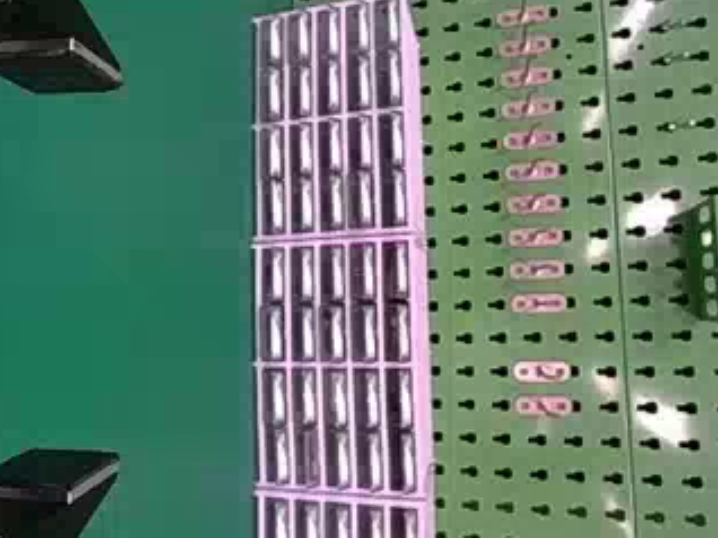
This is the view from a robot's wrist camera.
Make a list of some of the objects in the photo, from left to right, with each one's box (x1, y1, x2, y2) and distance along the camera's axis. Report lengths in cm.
pink pegboard hook: [508, 228, 567, 249]; 73.9 cm
pink pegboard hook: [510, 294, 569, 314]; 73.1 cm
pink pegboard hook: [510, 260, 567, 280]; 73.2 cm
pink pegboard hook: [515, 362, 571, 384]; 72.3 cm
pink pegboard hook: [515, 396, 576, 418]; 71.9 cm

